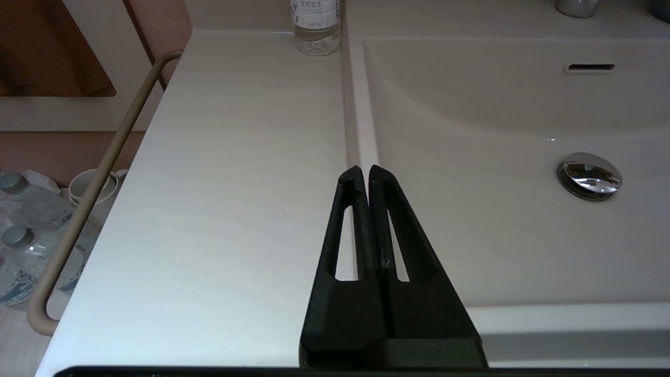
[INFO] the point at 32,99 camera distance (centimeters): 63.0
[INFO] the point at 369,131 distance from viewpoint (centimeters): 30.4
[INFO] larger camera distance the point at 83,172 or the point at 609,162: point at 83,172
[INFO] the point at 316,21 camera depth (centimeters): 45.0
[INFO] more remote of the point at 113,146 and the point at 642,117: point at 642,117
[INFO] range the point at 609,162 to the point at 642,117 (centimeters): 10.1
